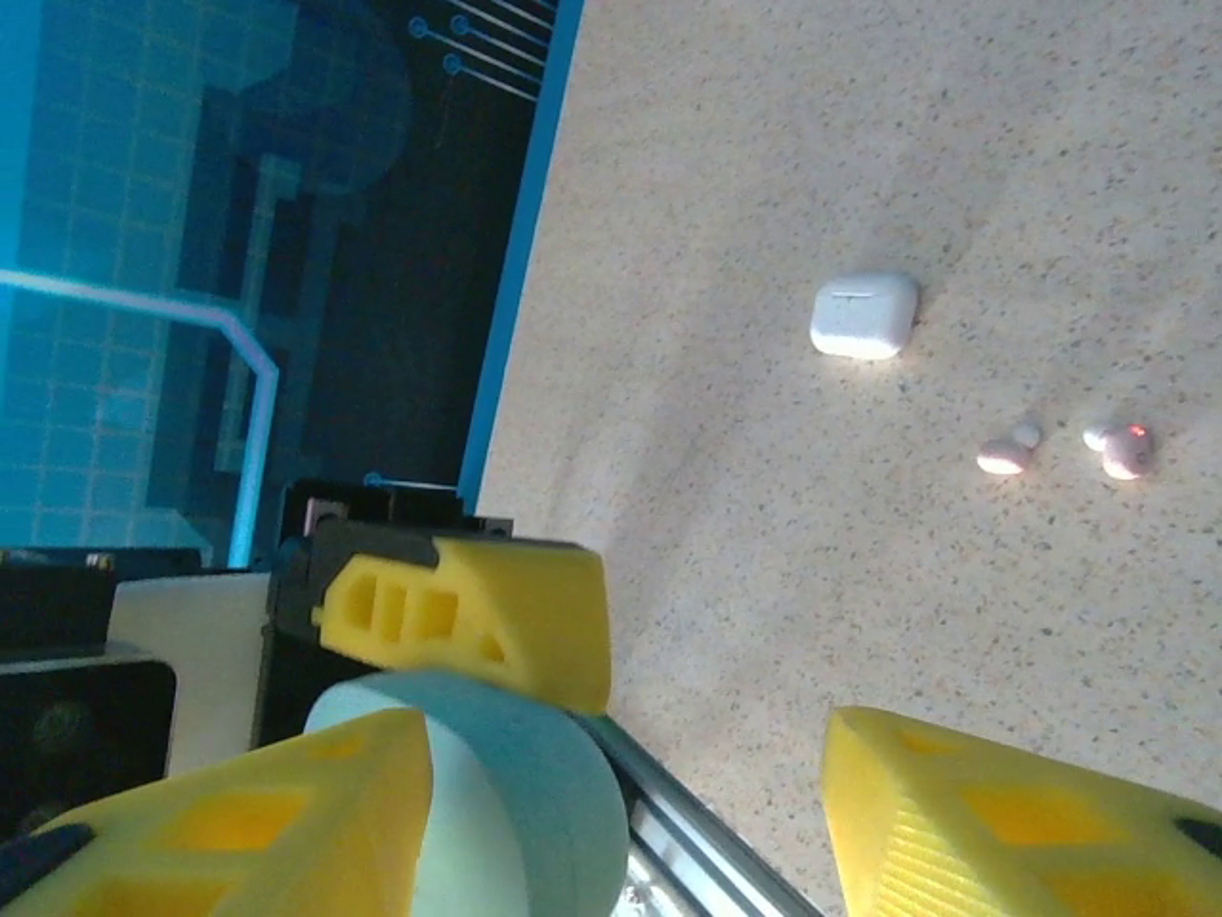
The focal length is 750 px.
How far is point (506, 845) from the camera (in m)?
0.094
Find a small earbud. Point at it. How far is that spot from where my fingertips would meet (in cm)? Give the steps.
Where the fingertips would meet: pixel (624, 744), depth ≈ 9.3 cm
Small earbud: pixel (1127, 447), depth ≈ 29.1 cm
Ahead = object depth − fingertip depth = 29.1 − 9.3 = 19.8 cm
Right of the fingertips ≈ 20.1 cm
Down from the fingertips ≈ -4.2 cm
Distance = √(ahead² + right² + down²) = √(19.8² + 20.1² + (-4.2)²) = 28.5 cm
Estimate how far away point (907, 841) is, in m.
0.067
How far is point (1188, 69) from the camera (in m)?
0.301
